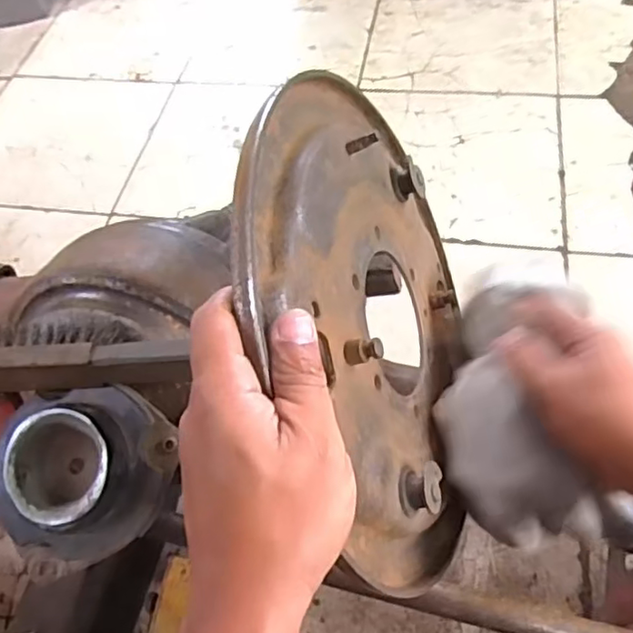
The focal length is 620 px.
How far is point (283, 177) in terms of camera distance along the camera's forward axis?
0.305 meters

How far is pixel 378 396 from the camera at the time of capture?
339 millimetres

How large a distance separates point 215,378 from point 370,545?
0.473 ft

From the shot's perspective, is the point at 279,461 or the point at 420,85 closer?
the point at 279,461

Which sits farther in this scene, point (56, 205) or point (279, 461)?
point (56, 205)

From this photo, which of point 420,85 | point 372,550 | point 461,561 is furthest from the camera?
point 420,85

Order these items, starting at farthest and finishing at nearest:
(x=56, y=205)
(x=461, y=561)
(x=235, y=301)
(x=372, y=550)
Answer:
(x=56, y=205) → (x=461, y=561) → (x=372, y=550) → (x=235, y=301)

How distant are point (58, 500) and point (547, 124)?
1039 mm

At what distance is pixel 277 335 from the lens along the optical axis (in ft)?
0.822

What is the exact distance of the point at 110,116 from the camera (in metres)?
1.192

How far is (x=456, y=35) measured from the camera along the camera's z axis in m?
1.274

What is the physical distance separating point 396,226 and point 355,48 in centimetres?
103.3

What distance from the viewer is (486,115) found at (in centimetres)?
117.4

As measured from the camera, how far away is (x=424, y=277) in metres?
0.447

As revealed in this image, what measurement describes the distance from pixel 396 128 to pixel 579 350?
2.977 ft

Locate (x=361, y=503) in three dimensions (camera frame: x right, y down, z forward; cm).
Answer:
(2.2, 9.3, 30.8)

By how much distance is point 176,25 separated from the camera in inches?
53.64

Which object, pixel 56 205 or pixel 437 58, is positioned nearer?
pixel 56 205

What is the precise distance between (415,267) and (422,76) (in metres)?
0.933

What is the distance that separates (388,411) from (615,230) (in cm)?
80.9

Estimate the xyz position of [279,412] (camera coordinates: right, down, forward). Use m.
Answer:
(-0.014, 0.037, 0.240)

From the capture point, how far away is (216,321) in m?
0.251

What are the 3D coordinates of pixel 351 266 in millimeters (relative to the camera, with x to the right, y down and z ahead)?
(19, -28, 340)
